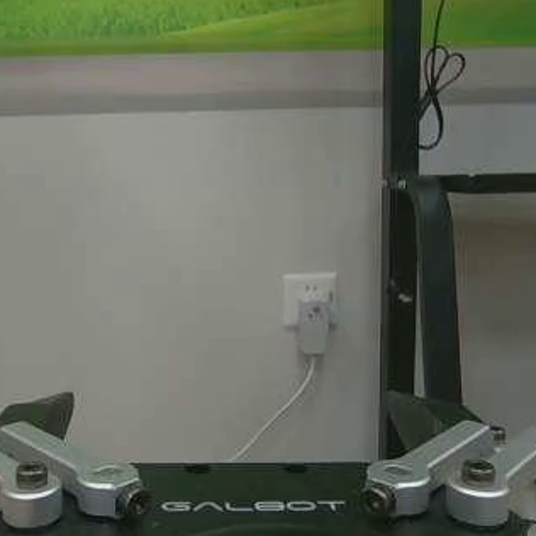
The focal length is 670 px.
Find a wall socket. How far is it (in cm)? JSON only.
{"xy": [299, 285], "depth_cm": 103.9}
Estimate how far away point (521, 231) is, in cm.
106.3
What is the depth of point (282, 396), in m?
1.065
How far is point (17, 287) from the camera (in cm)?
101.2
